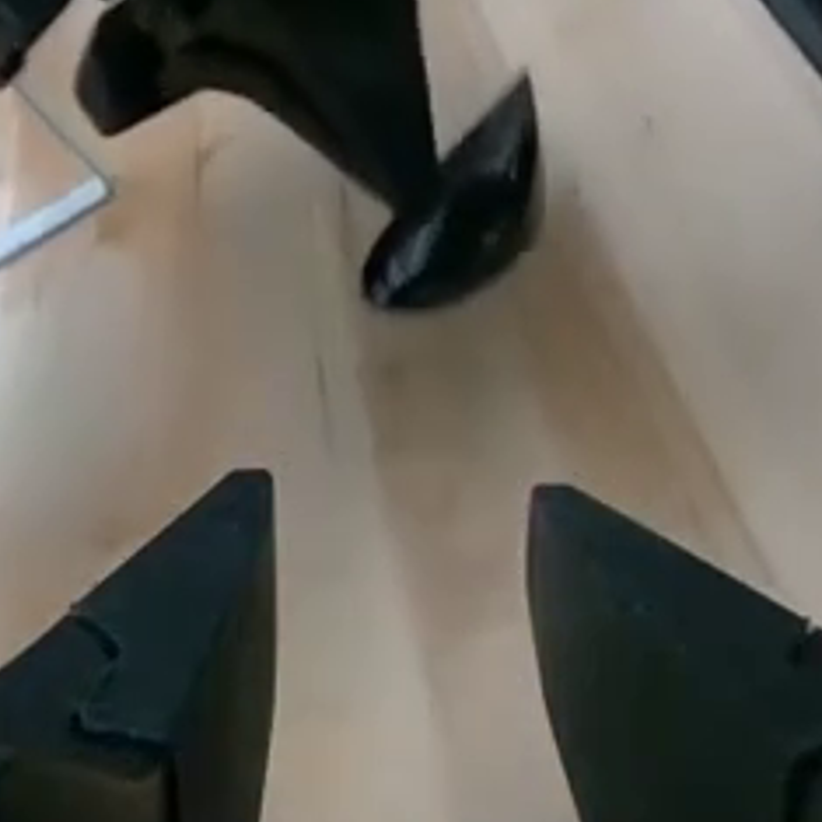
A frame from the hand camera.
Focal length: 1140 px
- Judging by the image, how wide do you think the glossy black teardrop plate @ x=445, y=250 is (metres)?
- Just about 0.03 metres.
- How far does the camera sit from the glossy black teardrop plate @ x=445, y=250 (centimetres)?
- It's roughly 30 centimetres from the lens.
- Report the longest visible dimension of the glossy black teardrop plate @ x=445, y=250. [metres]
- About 0.06 metres, I think.
